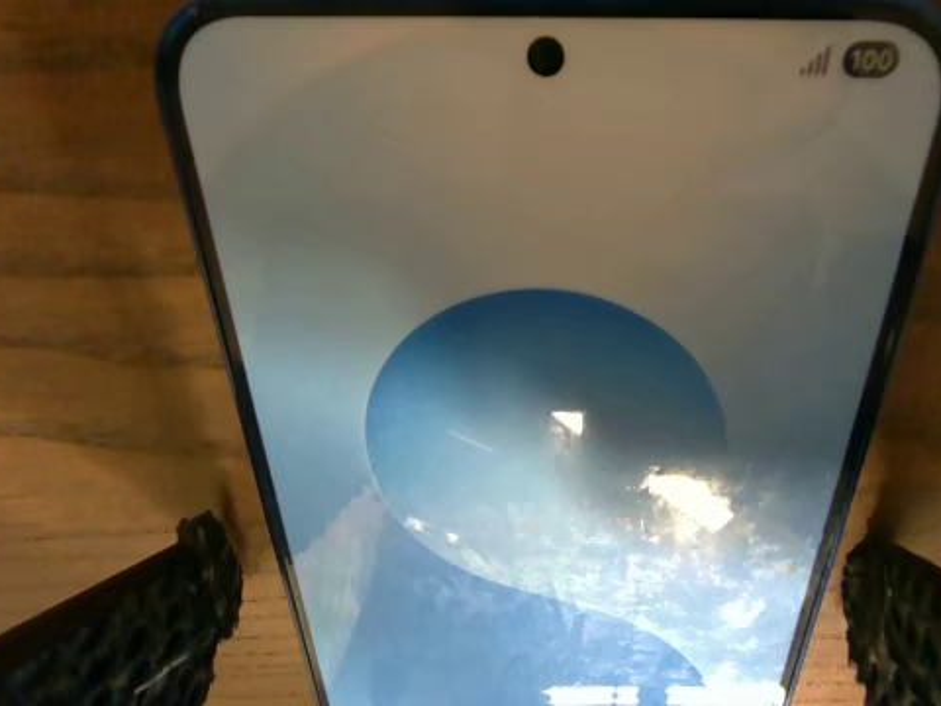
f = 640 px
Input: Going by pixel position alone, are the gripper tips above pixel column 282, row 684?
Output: Yes.
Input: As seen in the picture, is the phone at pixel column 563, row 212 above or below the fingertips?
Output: The phone at pixel column 563, row 212 appears above the fingertips in the picture.
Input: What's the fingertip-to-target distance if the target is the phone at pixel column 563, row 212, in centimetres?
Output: Estimated at 5.5 centimetres.
